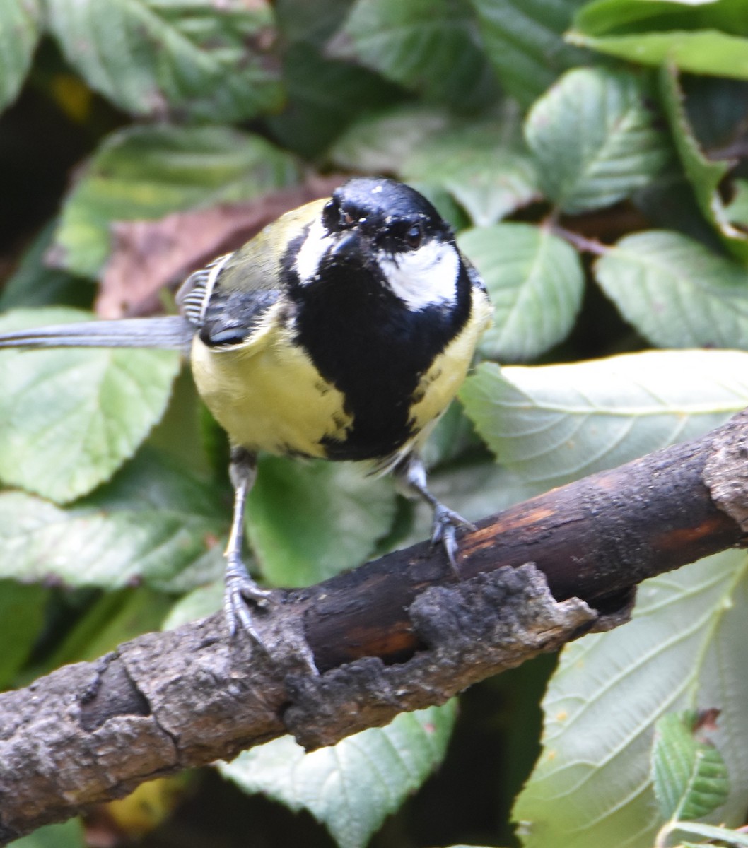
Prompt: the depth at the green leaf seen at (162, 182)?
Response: 30.4 cm

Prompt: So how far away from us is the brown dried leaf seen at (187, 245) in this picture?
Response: 28.7 cm

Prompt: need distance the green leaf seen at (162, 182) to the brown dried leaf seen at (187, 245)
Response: 2.3 cm

